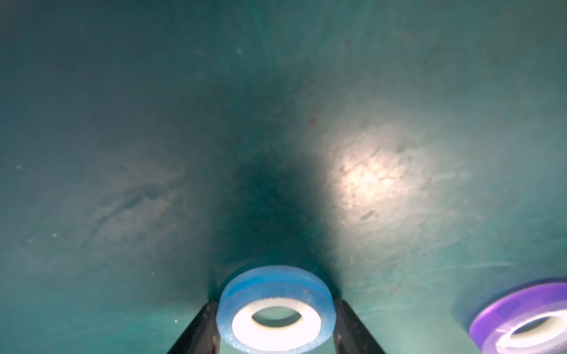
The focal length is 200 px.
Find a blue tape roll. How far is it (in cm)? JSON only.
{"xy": [268, 283], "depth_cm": 7.9}
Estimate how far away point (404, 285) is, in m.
0.09
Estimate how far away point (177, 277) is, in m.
0.08
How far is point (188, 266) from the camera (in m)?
0.08
